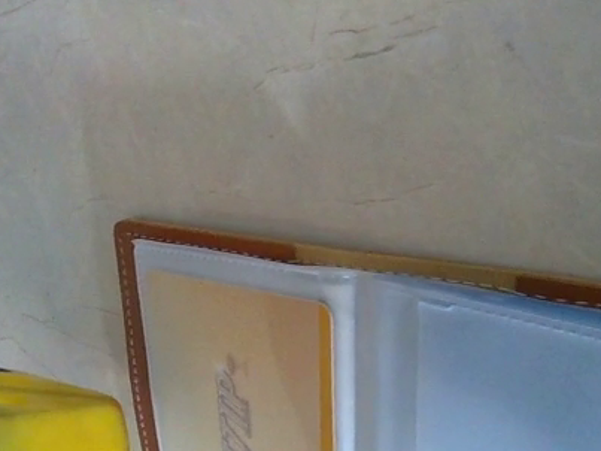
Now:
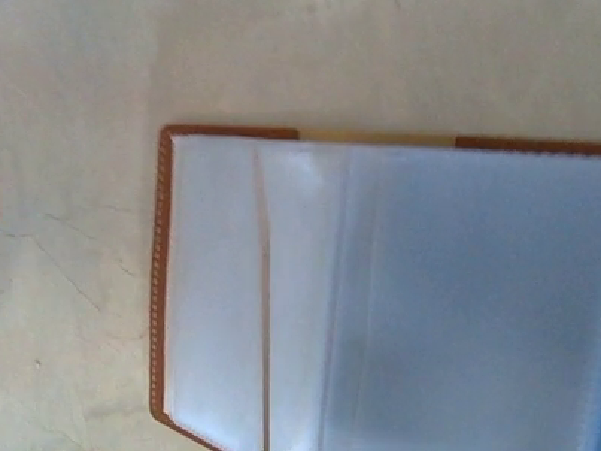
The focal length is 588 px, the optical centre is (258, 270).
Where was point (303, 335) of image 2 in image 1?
out of view
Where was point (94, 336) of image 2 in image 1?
hidden
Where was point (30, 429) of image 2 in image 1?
out of view
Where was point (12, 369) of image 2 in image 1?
out of view
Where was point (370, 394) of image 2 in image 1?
out of view
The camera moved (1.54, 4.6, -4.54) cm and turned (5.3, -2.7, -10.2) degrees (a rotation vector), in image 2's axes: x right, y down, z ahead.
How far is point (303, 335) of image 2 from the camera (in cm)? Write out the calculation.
In image 1: out of view, so can't triangulate
Estimated depth ≈ 15.5 cm
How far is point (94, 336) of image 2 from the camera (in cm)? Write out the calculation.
In image 1: hidden, so can't triangulate
Estimated depth ≈ 24.0 cm
